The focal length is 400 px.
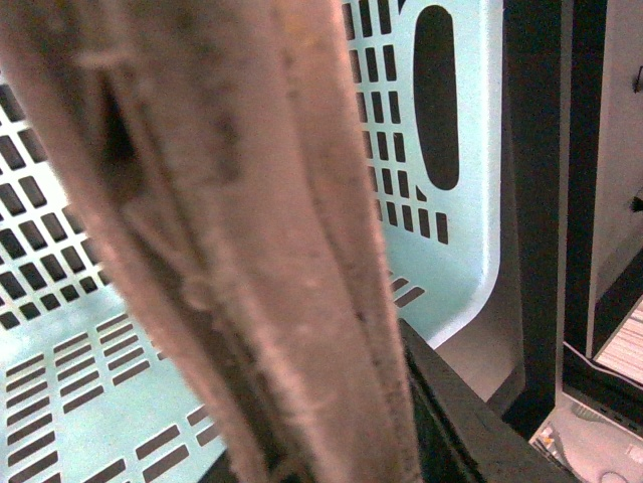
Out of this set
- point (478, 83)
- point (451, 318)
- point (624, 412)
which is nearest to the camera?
point (624, 412)

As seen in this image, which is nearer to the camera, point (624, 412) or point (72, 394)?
point (624, 412)

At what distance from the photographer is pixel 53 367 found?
278 millimetres

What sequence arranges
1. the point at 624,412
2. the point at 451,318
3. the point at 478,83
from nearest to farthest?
the point at 624,412 < the point at 478,83 < the point at 451,318

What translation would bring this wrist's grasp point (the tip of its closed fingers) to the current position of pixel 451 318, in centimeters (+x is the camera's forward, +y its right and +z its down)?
(16.6, 7.9, 2.7)

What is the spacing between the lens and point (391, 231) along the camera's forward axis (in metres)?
0.324

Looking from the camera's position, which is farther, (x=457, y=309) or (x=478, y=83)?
(x=457, y=309)

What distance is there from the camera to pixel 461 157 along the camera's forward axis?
243 millimetres

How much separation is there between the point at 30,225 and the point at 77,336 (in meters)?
0.088

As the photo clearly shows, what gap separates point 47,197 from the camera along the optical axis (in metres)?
0.270

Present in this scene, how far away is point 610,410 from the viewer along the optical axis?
0.236 feet

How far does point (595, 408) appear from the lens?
0.075 meters

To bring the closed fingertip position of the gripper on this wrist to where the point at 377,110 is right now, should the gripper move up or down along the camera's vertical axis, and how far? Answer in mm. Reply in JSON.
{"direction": "up", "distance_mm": 116}

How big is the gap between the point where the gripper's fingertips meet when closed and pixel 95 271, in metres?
0.266

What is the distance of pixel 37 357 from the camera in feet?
0.941

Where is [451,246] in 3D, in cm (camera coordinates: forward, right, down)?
(28.2, 9.2, 0.0)

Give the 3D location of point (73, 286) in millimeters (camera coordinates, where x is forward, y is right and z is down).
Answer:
(294, -183, 30)

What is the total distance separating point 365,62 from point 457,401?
24.8 cm

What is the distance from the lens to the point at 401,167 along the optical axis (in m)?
0.288

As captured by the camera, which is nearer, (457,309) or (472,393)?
(472,393)

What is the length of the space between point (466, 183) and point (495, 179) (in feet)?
0.056

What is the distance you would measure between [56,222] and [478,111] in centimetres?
28.3

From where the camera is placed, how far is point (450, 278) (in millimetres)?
285

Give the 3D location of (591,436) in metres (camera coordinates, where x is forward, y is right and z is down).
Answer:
(0.076, 0.052, 0.037)

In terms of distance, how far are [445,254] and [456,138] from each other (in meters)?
0.085

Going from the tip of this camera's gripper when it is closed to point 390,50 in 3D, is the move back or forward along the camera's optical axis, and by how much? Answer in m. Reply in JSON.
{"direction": "forward", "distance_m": 0.148}

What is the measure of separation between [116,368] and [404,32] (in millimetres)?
284
